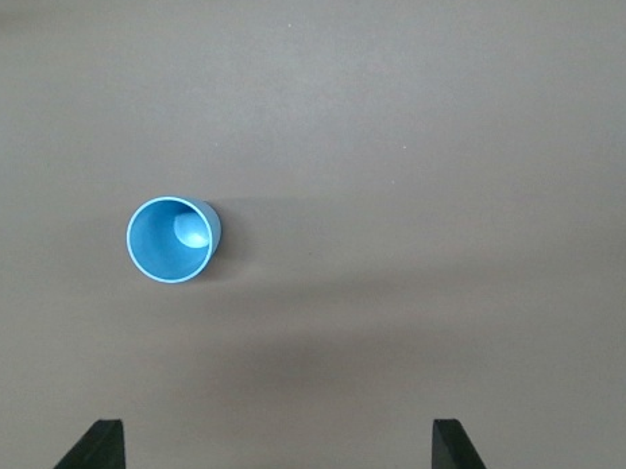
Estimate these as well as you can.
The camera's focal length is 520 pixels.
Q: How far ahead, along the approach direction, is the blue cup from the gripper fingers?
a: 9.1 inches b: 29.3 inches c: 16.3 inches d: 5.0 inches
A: c
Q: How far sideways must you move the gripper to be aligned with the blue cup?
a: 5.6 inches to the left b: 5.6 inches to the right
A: a
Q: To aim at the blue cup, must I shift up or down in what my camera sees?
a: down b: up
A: b
